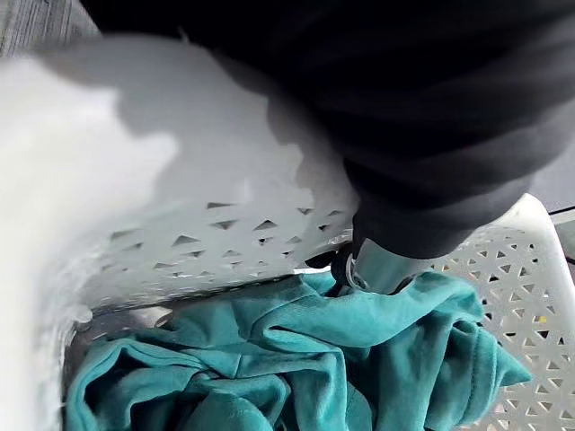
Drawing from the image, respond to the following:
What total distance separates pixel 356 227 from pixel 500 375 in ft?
0.434

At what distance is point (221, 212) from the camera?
6.1cm

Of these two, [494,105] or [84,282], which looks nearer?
[494,105]

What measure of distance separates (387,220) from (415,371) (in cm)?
10.5

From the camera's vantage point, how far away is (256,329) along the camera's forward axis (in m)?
0.122

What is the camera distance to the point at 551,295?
0.160 metres

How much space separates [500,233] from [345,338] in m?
0.116

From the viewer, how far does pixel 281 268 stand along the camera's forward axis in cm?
11.2

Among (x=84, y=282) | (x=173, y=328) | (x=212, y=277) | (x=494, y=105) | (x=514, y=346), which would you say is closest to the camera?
(x=494, y=105)

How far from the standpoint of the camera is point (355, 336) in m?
0.127

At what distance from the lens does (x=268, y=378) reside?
0.121m

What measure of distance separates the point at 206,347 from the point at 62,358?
5.1cm

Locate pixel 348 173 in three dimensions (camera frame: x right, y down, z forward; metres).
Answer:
(0.013, -0.012, 0.064)

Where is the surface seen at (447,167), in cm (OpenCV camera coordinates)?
(2.9, -1.1, 5.1)

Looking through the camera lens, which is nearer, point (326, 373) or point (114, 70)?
point (114, 70)

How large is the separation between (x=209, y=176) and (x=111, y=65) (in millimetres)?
23

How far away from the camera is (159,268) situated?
86mm

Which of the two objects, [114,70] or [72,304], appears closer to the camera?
[114,70]

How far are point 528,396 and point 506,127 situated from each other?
19.4cm

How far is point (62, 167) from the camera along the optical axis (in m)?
0.044

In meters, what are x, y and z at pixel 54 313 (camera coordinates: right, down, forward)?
(-0.059, 0.022, 0.066)

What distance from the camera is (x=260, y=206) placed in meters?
0.062

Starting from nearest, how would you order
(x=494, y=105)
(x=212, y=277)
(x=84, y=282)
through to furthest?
(x=494, y=105) < (x=84, y=282) < (x=212, y=277)
